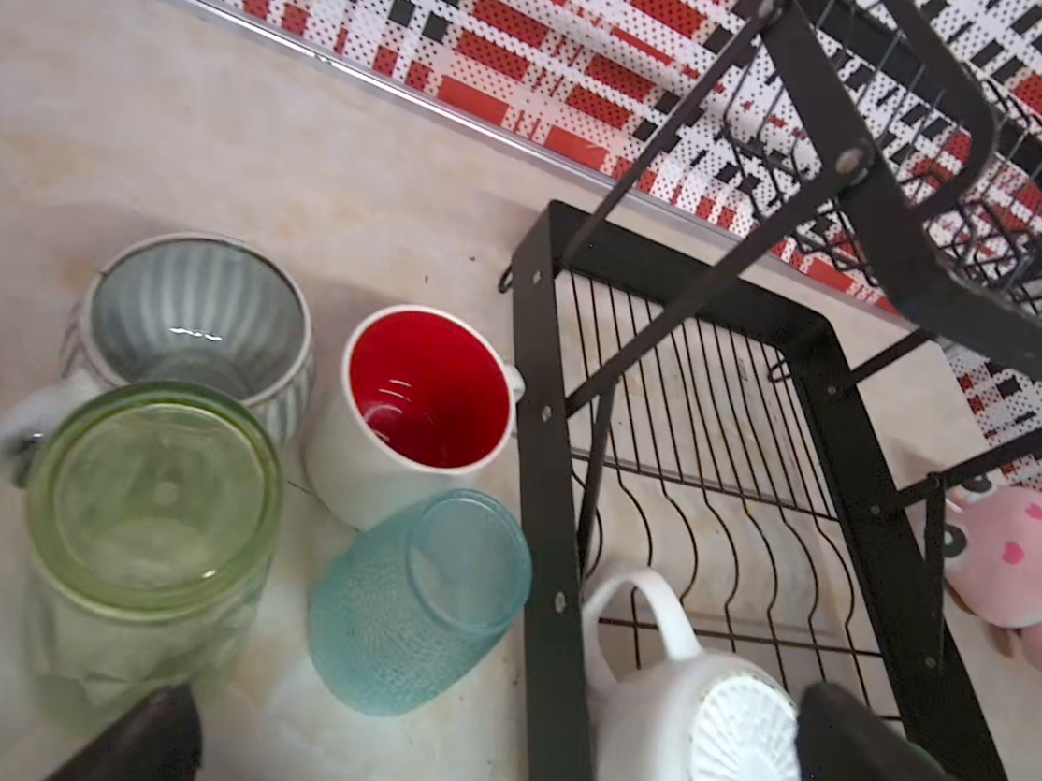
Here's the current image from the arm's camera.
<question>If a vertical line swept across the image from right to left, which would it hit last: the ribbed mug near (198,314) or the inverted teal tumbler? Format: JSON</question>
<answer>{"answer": "the ribbed mug"}</answer>
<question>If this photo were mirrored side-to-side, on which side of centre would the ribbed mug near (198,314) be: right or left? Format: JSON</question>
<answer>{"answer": "right"}</answer>
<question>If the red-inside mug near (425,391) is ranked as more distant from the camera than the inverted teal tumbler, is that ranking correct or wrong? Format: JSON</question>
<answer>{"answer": "correct"}</answer>
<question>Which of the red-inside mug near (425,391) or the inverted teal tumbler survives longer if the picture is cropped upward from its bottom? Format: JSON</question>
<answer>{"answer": "the red-inside mug"}</answer>
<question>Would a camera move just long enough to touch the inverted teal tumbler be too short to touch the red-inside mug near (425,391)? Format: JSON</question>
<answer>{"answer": "yes"}</answer>
